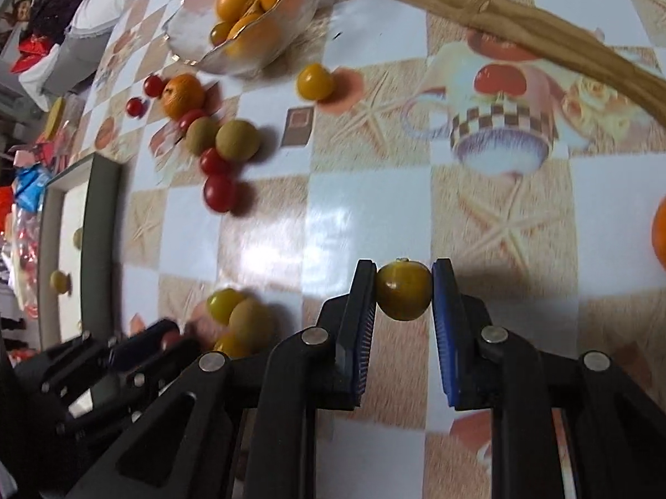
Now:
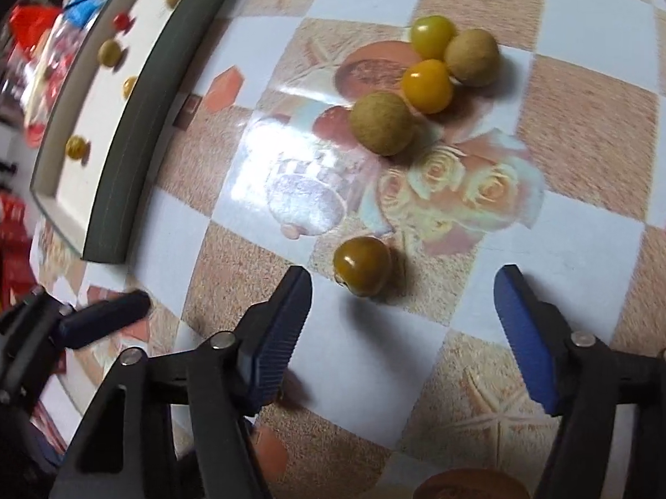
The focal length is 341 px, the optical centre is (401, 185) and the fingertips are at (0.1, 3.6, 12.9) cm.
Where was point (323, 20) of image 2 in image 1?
[170, 275]
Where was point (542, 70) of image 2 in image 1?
[310, 311]
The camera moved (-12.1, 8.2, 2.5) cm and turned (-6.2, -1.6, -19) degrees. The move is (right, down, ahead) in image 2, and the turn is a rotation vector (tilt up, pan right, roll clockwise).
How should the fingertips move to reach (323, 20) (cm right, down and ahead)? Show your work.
Match in image 1: (170, 275)
Lens distortion: too large to triangulate
Estimated depth ≈ 17.7 cm
Right of the camera ≈ -4.5 cm
Down from the camera ≈ -9.6 cm
From the fingertips = (right, down, depth) - fingertips = (-4.5, -9.6, 17.7) - (0.1, 3.6, 12.9) = (-4.6, -13.2, 4.8) cm
Between the fingers? no
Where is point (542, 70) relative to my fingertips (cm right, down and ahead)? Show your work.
Match in image 1: (310, 311)
Lens distortion: too large to triangulate
Estimated depth ≈ 14.1 cm
Right of the camera ≈ 6.5 cm
Down from the camera ≈ -5.3 cm
From the fingertips = (right, down, depth) - fingertips = (6.5, -5.3, 14.1) - (0.1, 3.6, 12.9) = (6.4, -8.9, 1.2) cm
Between the fingers? no
